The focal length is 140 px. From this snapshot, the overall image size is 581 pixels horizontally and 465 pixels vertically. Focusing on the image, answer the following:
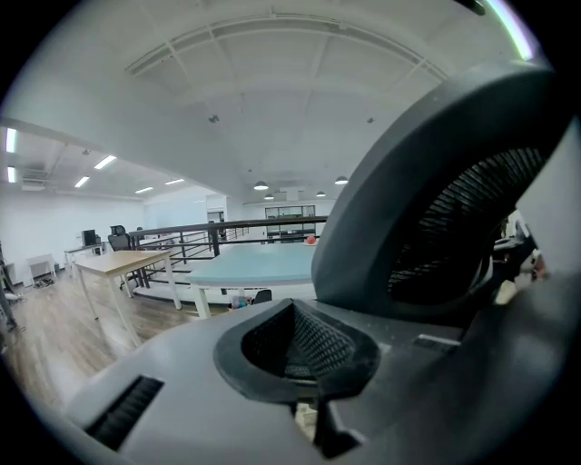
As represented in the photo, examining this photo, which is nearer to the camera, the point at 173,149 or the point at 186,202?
the point at 173,149

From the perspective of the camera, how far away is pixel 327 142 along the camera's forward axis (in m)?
4.177

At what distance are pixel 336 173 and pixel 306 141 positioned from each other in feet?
10.407

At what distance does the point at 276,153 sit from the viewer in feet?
15.670

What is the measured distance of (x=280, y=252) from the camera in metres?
1.097

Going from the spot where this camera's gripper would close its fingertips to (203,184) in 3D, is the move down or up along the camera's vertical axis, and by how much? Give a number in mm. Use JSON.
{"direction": "up", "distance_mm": 1509}

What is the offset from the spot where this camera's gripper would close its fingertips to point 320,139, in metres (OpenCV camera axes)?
(1.026, -3.156, 3.913)

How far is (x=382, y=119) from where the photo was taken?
2775 mm

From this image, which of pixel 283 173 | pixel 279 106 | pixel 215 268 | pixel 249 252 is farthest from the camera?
pixel 283 173

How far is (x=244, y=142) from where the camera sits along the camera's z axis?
388.9 cm

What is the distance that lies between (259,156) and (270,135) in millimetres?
1302

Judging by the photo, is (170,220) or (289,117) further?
(170,220)

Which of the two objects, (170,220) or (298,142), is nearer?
(298,142)

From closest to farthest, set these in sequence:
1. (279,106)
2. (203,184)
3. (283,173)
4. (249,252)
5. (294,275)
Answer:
(294,275), (249,252), (279,106), (203,184), (283,173)

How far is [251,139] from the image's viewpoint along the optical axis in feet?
12.487

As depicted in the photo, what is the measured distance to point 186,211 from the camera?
5.638 metres

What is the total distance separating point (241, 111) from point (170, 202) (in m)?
5.689

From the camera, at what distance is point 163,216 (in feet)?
17.825

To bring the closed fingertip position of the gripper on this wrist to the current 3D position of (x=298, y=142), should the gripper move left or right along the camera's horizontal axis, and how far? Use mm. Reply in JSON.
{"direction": "right", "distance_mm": 272}

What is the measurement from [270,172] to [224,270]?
6.466 meters

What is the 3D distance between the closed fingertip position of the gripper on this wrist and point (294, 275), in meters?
0.576

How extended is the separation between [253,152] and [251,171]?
5.276 feet

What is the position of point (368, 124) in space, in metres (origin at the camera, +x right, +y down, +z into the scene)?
(2.305, -3.170, 3.115)

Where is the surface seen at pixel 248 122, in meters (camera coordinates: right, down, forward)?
(-1.122, -2.970, 3.038)

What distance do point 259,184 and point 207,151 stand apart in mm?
2151

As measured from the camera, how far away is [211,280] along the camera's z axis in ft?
2.117

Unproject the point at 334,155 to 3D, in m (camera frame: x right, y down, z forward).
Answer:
(1.824, -3.133, 5.057)
